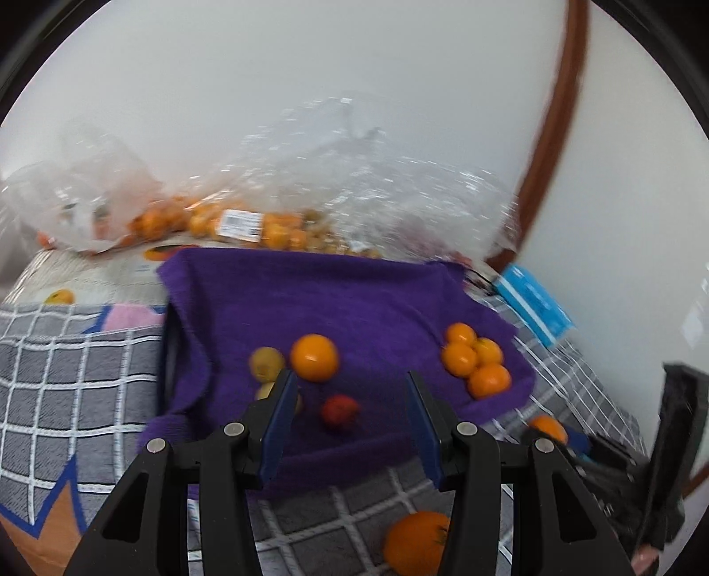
Advising a photographer using on-camera flash on two matching objects: which risks being overexposed, the blue tissue pack or the round orange at (x=313, y=355)?
(A) the round orange
(B) the blue tissue pack
Answer: A
Splitting the photo down the middle, which half would be wrong to throw away if the blue tissue pack is needed, left or right?
(A) left
(B) right
Answer: B
If you sort the blue tissue pack and the round orange at (x=313, y=355) by x ascending, which is at index 0, the round orange at (x=313, y=355) or the blue tissue pack?
(A) the blue tissue pack
(B) the round orange
Answer: B
Adding atmospheric haze in post, where far objects fade toward gray, which of the round orange at (x=313, y=355) or the blue tissue pack would keep more of its original color?
(A) the round orange
(B) the blue tissue pack
Answer: A
